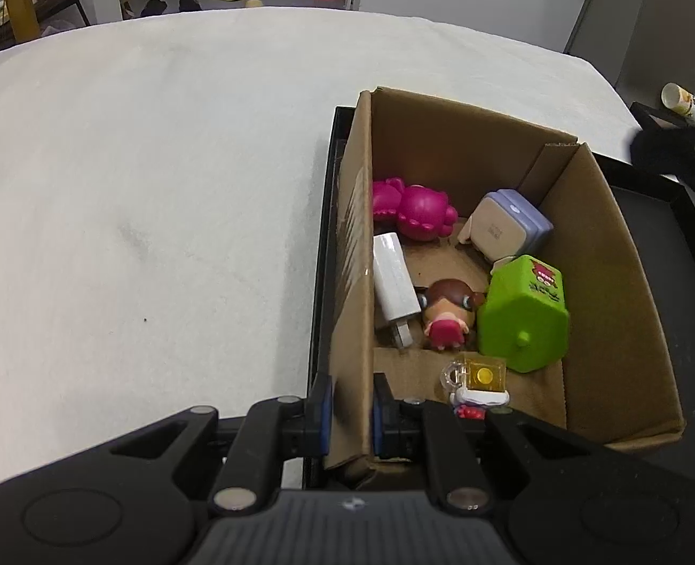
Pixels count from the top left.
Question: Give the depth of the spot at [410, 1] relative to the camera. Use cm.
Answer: 127.9 centimetres

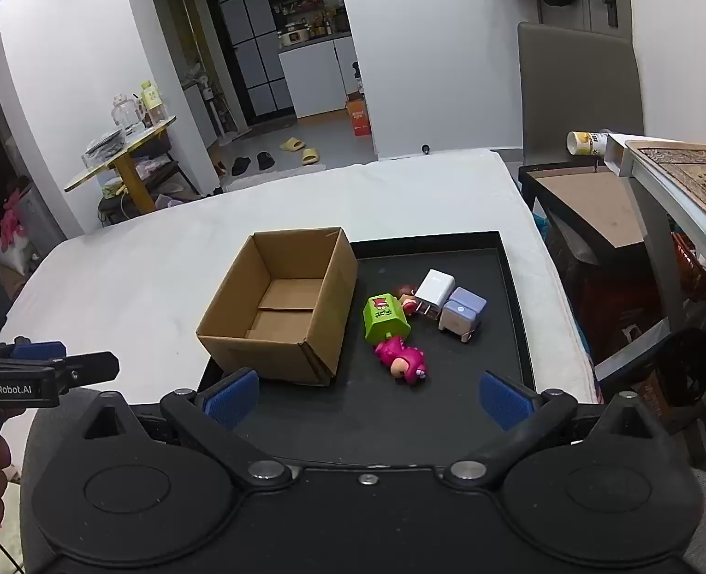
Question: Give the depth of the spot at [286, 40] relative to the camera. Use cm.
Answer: 231.2 centimetres

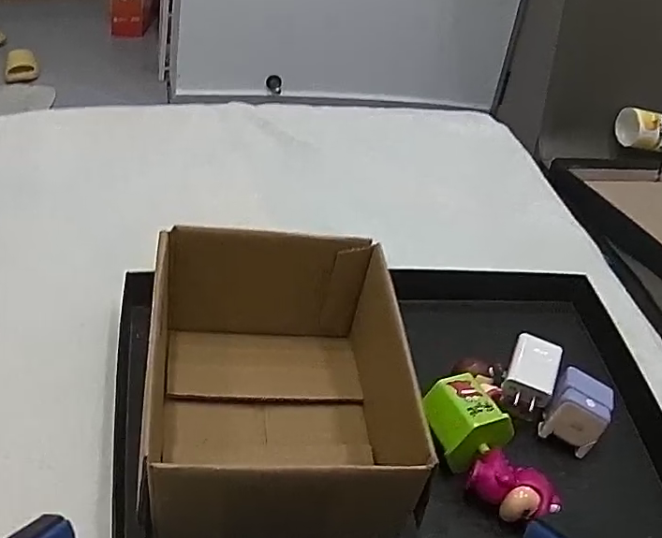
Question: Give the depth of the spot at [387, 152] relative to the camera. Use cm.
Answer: 84.9 centimetres

